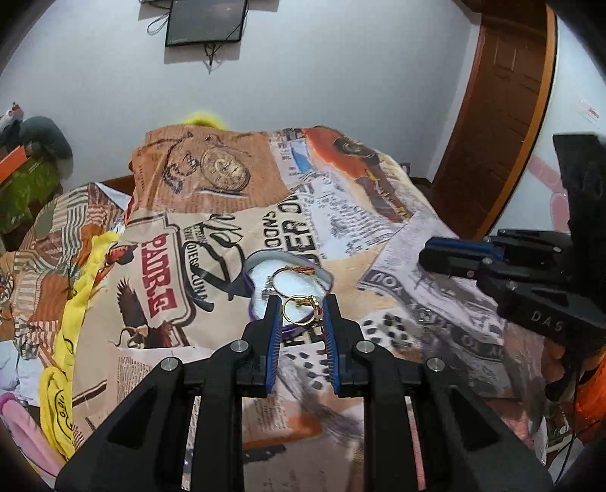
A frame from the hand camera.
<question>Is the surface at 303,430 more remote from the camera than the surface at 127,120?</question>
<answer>Nope</answer>
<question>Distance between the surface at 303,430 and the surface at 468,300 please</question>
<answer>273 millimeters</answer>
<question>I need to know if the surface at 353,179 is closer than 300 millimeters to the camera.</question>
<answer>Nope</answer>
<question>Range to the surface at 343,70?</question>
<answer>1147 millimeters</answer>
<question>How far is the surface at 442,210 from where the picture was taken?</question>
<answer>1926 millimeters</answer>
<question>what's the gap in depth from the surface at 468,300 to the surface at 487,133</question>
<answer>1038 millimeters</answer>
